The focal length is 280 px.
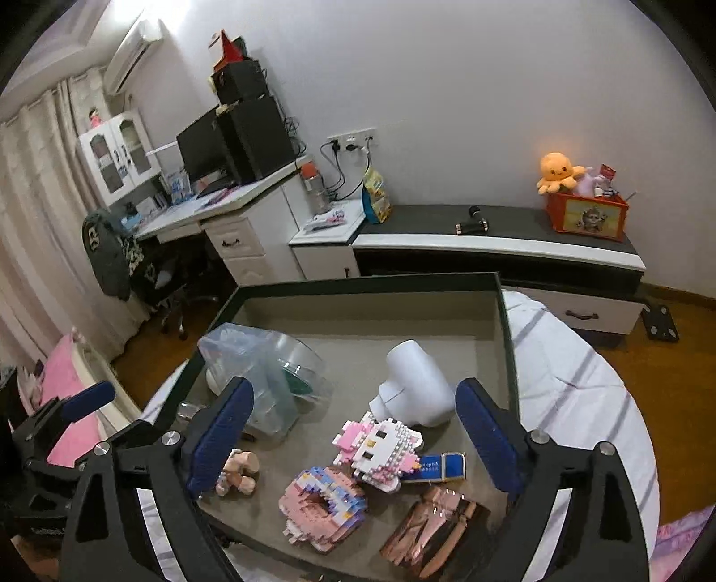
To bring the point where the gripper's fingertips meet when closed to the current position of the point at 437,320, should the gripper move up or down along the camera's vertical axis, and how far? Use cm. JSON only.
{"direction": "up", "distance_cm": 2.3}

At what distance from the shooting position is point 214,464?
71mm

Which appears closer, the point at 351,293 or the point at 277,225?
the point at 351,293

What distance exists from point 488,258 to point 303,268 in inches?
31.32

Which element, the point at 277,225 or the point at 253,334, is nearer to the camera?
the point at 253,334

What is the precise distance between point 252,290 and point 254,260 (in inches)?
34.36

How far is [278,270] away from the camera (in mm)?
1142

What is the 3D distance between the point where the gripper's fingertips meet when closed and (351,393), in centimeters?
10.6

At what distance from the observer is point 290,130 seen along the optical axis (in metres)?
1.138

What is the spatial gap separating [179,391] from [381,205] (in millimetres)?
1088

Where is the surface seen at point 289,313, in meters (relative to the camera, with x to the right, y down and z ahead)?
(-0.071, 0.007, 0.306)

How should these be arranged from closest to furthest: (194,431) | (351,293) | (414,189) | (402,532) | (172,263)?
(194,431), (402,532), (351,293), (414,189), (172,263)

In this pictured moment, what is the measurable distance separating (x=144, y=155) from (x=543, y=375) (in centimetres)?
260.5

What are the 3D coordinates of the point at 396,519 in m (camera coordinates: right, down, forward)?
(0.029, 0.141, 0.141)

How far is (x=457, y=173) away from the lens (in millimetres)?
1011

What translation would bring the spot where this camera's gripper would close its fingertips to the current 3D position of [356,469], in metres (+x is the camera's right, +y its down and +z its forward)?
(0.001, 0.060, 0.015)

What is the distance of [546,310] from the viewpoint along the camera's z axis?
23.0cm

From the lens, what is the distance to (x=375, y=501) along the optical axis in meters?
0.155

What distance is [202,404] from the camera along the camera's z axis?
0.238 metres

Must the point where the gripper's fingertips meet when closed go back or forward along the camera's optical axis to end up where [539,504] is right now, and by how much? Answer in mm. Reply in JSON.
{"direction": "back", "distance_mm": 88}

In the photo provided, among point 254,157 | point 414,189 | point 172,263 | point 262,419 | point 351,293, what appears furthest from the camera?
point 172,263

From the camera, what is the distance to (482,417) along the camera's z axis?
84mm

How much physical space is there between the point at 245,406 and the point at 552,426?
0.204 metres

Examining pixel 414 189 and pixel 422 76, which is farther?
pixel 414 189

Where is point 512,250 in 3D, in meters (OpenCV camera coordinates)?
(0.520, -0.184, 0.776)

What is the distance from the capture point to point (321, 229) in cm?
114.9

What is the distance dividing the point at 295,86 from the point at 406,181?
2.321 feet
